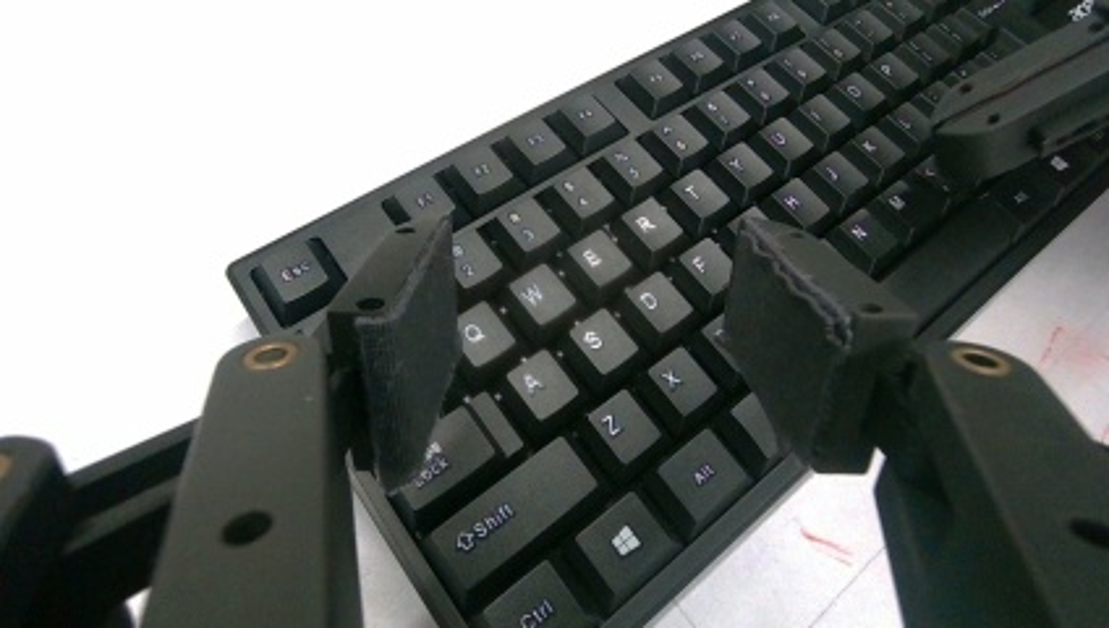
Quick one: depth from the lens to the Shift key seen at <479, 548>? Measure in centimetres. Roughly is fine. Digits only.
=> 12
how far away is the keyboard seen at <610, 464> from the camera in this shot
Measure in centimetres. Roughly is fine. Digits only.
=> 13
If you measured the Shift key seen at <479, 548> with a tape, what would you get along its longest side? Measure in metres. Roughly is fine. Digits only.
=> 0.04
